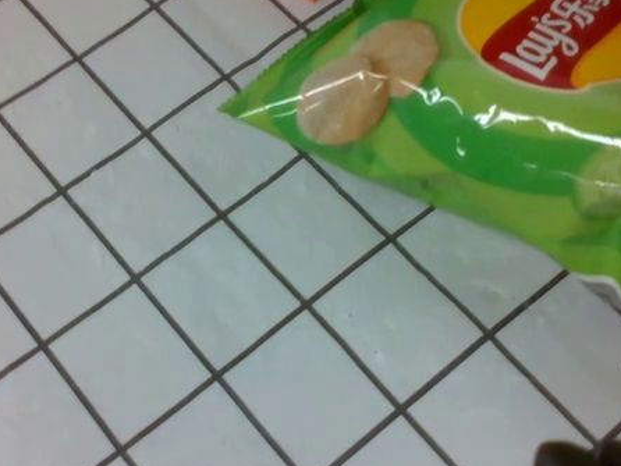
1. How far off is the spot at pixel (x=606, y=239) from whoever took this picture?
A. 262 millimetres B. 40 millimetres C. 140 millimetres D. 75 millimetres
A
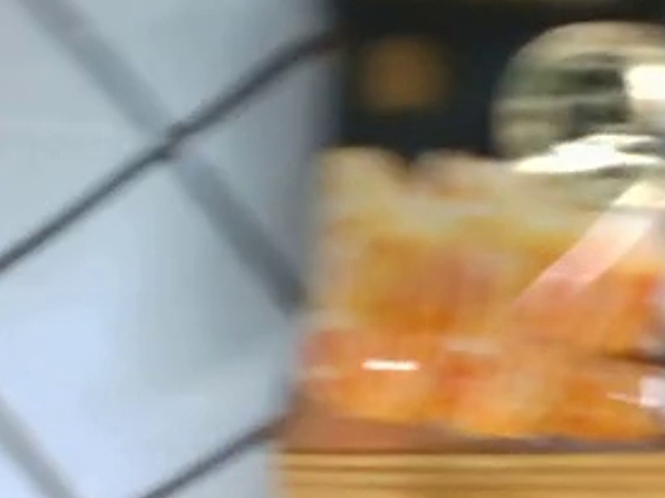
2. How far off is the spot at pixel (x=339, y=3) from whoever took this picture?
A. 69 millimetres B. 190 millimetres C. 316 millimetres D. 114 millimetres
B
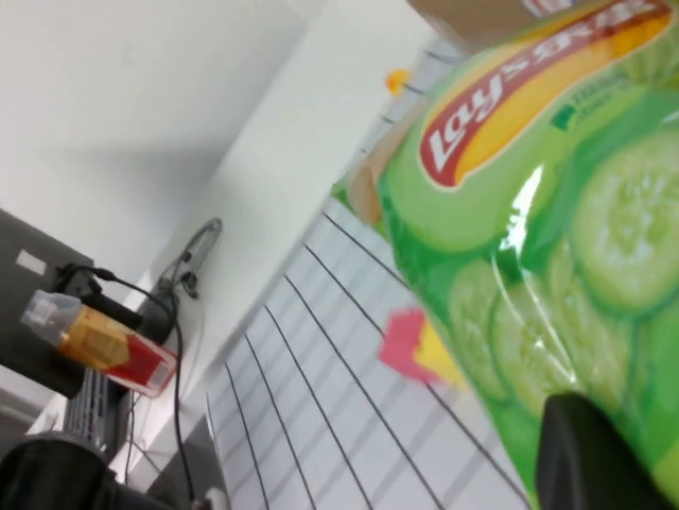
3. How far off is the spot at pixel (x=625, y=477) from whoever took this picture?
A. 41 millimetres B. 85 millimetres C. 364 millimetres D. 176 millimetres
B
